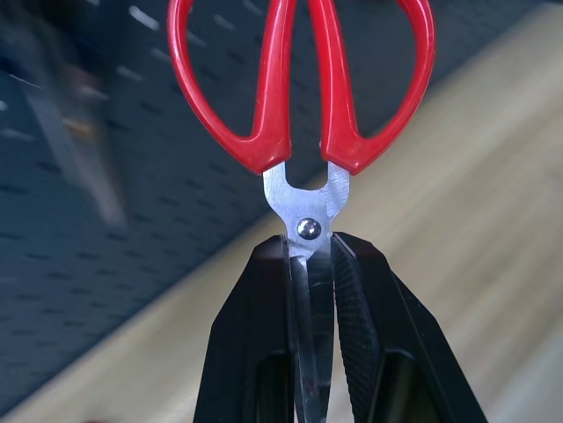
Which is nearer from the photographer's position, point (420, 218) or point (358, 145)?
point (358, 145)

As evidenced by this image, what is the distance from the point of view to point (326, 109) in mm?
88

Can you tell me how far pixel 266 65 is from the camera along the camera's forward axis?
3.41 inches

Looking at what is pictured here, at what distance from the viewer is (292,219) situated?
9.1 centimetres

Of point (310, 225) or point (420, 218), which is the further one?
point (420, 218)

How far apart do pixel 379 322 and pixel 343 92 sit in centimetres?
5.5

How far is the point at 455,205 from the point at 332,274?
0.828 feet

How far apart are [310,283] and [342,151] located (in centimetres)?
3.5

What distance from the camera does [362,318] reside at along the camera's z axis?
6.6cm

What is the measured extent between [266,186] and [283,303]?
3.5cm

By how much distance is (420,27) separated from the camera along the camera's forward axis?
9.3 cm

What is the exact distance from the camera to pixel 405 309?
0.219 ft

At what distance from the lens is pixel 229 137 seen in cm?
8.9

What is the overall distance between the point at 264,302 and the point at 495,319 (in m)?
0.240

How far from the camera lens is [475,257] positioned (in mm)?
271

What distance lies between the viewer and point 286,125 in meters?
0.088

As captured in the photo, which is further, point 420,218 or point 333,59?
point 420,218

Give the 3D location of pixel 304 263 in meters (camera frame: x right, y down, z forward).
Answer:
(0.006, 0.013, 0.091)

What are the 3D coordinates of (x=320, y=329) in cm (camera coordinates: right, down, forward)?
(1.0, 3.1, 9.1)

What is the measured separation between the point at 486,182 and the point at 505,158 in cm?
3.8

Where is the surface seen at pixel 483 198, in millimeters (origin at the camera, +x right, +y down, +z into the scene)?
(176, -12, 300)
